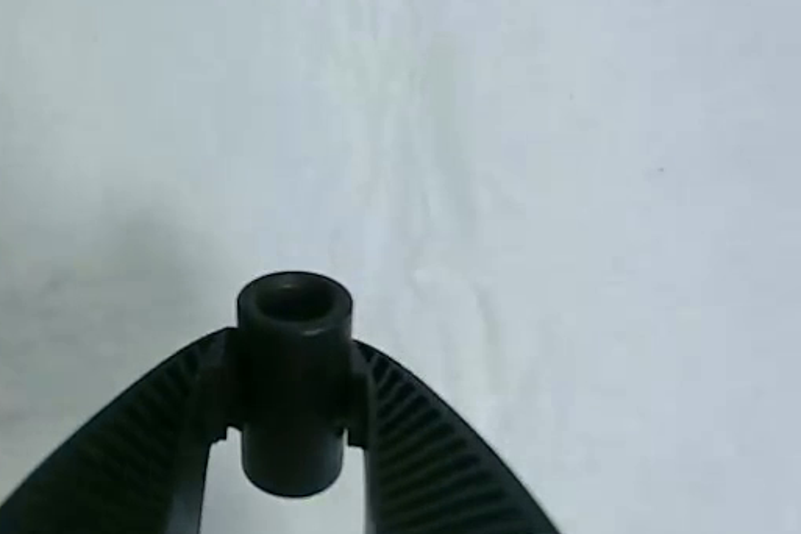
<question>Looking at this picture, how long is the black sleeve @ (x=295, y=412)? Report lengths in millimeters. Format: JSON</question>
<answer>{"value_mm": 43}</answer>
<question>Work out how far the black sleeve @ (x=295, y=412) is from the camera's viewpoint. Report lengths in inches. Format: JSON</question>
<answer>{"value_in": 4.9}</answer>
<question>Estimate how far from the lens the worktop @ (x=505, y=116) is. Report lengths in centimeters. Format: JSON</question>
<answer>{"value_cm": 18.2}</answer>
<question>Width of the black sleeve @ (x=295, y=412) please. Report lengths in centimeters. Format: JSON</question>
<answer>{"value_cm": 2.2}</answer>
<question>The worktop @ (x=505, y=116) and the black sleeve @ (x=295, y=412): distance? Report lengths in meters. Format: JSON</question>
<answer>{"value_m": 0.101}</answer>
